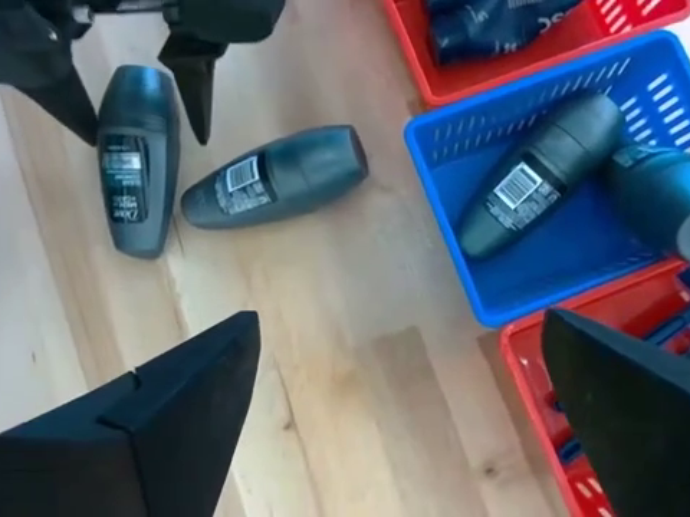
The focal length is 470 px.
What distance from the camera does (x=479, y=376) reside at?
0.28 meters

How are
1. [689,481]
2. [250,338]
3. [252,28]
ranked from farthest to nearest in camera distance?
1. [252,28]
2. [250,338]
3. [689,481]

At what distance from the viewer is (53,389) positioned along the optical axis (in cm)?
29.9

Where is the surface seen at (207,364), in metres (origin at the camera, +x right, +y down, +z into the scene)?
(-0.023, 0.018, 0.078)

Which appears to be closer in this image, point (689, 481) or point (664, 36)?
point (689, 481)

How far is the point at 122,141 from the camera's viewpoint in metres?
0.27

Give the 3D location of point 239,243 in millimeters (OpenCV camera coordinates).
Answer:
(-67, -10, 299)

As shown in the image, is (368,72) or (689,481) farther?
(368,72)

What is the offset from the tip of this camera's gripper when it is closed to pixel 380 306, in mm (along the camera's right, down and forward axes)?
(6, 11, 178)

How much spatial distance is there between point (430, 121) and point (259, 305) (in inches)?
5.90

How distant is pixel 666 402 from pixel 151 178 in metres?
0.28

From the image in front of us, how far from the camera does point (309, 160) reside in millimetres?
260

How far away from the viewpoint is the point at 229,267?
0.30 meters

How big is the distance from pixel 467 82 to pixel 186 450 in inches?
11.22

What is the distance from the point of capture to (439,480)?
27.1 cm

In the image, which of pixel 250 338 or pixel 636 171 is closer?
pixel 250 338

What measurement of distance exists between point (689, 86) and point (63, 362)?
0.40 meters

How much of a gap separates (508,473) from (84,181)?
12.77 inches

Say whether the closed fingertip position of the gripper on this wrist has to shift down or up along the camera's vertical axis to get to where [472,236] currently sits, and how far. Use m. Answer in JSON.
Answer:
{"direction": "up", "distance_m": 0.031}

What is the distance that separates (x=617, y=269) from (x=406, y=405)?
0.14m

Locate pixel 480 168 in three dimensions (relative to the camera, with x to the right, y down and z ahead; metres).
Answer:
(0.086, -0.056, 0.289)

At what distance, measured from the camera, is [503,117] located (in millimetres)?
259

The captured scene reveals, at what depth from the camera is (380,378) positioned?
28.1cm

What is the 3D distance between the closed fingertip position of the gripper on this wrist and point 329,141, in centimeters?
17.5

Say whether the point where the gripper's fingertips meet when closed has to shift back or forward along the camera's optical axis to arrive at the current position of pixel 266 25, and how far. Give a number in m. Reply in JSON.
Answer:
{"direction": "forward", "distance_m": 0.096}

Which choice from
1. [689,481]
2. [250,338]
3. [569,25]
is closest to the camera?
[689,481]

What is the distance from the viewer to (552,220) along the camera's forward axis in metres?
0.28
